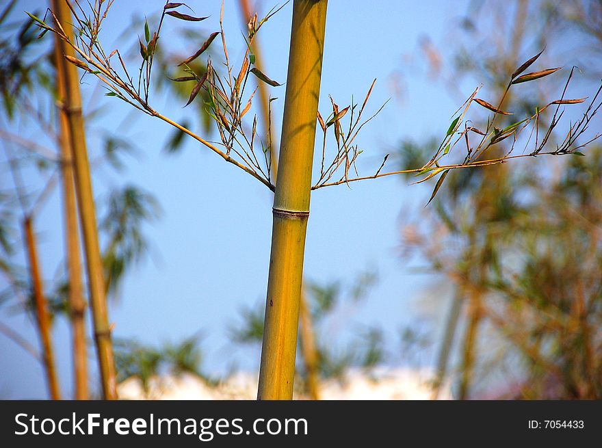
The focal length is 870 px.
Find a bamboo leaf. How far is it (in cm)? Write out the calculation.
Position in the image: (534, 75)
Edge pixels: (510, 83), (560, 68)
Apparent size = sqrt((560 - 510)**2 + (83 - 68)**2) = 52 px
True size ~ 5.5 cm
Distance from the camera = focal length * true size / apparent size = 870 * 5.5 / 52 = 92.0 cm
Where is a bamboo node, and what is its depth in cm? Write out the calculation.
Position in the image: (291, 213)
Edge pixels: (271, 211), (308, 215)
Apparent size = sqrt((308 - 271)**2 + (215 - 211)**2) = 37 px
True size ~ 4.2 cm
Distance from the camera = focal length * true size / apparent size = 870 * 4.2 / 37 = 98.8 cm
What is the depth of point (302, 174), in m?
0.969
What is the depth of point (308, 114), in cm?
96.7
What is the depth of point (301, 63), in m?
0.966
